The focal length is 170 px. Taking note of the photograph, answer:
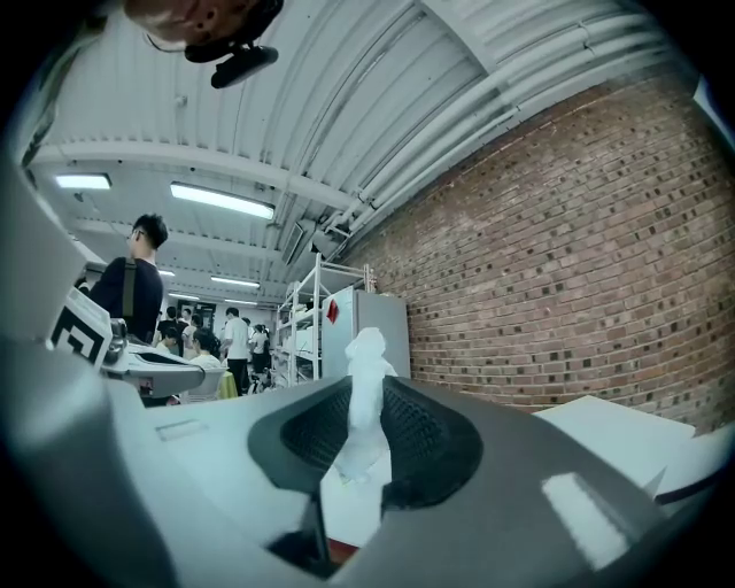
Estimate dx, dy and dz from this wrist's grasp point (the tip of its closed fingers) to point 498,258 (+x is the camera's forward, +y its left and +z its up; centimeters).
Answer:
(80.6, -80.3, 24.6)

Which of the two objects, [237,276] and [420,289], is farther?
[237,276]

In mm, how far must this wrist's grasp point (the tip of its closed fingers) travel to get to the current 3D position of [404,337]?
1293

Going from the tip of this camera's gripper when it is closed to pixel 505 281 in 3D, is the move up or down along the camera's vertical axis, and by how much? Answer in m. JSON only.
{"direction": "up", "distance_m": 0.103}

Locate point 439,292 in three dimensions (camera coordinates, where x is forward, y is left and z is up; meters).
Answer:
(1.250, -0.524, -0.015)

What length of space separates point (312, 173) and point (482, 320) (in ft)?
6.960

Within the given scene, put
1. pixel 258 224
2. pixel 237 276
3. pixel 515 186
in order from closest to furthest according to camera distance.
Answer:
1. pixel 515 186
2. pixel 258 224
3. pixel 237 276

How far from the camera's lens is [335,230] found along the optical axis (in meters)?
2.116

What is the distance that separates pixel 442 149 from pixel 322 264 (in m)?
1.461

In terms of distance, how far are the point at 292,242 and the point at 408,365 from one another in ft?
7.700

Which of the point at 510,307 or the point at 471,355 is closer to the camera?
the point at 510,307

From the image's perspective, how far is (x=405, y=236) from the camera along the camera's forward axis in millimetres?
1607

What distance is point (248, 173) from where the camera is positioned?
4.341 ft

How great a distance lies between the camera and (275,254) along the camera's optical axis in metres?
3.205

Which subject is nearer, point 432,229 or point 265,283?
point 432,229

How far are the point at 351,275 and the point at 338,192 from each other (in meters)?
1.020

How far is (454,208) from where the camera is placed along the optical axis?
3.927ft

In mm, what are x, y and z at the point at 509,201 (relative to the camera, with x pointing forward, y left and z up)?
(854, -891, 567)

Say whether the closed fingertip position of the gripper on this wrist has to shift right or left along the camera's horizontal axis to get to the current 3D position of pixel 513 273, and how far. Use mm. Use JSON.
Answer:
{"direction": "right", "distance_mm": 844}

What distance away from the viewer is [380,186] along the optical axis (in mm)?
1566

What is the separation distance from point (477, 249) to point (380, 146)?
1331 mm

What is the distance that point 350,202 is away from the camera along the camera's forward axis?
6.456 feet

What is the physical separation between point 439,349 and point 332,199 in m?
1.866

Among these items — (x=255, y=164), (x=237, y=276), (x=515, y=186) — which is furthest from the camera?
(x=237, y=276)

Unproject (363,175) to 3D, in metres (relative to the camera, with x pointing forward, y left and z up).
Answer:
(1.731, 0.071, 1.295)

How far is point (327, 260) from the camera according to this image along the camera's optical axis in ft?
9.321

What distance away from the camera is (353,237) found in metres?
2.346
